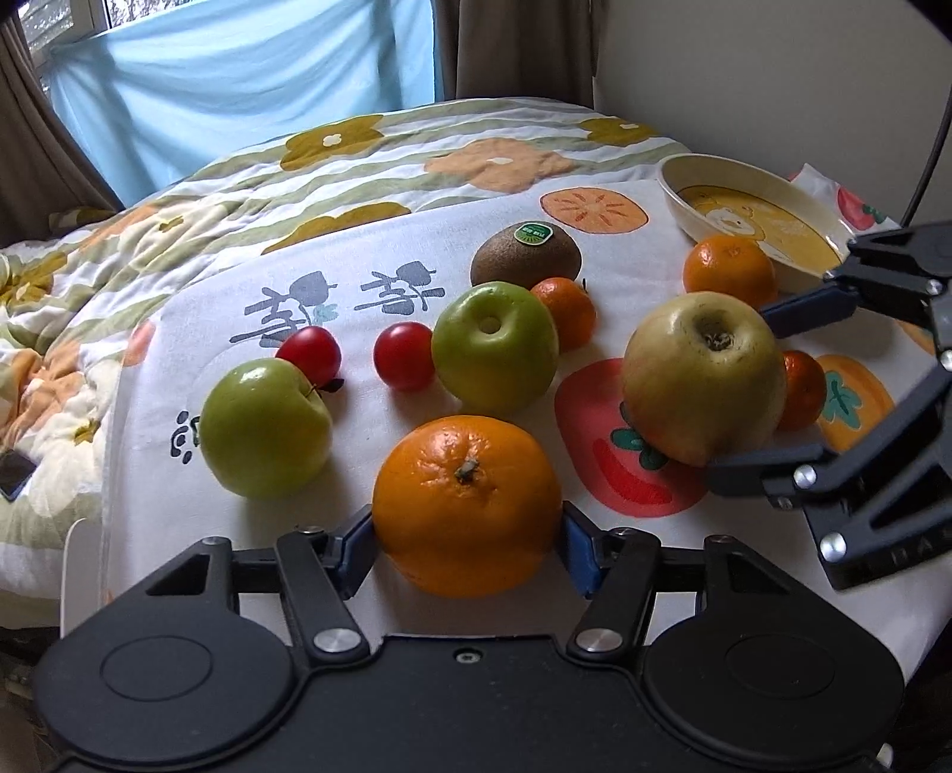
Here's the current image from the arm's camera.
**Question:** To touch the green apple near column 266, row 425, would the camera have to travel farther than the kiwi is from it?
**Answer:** no

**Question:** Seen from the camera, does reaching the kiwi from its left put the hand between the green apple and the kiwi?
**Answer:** yes

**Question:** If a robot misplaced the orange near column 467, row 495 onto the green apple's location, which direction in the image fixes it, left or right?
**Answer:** right

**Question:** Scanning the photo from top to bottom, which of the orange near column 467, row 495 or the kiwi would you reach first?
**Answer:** the kiwi

